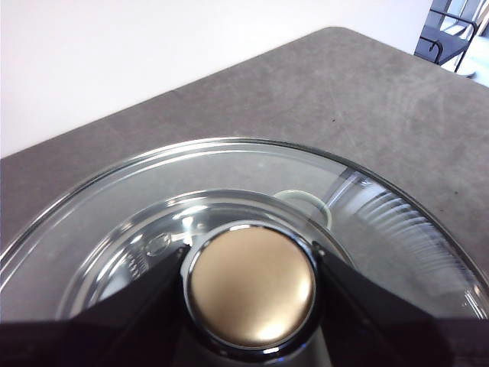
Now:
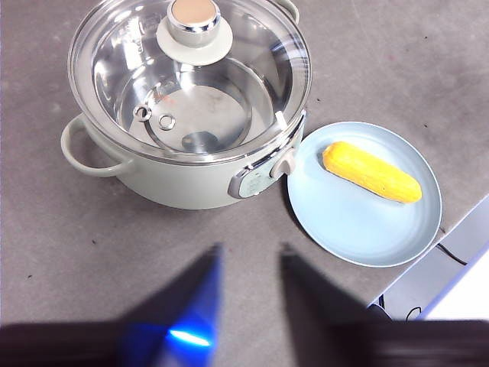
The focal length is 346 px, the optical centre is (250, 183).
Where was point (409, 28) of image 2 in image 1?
[435, 185]
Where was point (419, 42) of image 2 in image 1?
[452, 199]
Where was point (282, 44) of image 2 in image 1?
hidden
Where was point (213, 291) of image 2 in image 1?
on the gripper
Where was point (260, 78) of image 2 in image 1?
hidden
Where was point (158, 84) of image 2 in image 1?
hidden
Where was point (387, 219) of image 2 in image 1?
out of view
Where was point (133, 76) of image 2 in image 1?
hidden
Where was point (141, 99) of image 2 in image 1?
hidden
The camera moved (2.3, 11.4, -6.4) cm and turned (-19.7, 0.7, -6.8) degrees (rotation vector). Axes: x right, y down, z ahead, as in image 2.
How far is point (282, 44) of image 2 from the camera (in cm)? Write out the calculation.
In image 1: hidden, so can't triangulate
Depth: about 38.8 cm
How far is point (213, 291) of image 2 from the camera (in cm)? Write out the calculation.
In image 1: it moves with the camera, so can't triangulate
Depth: about 11.6 cm
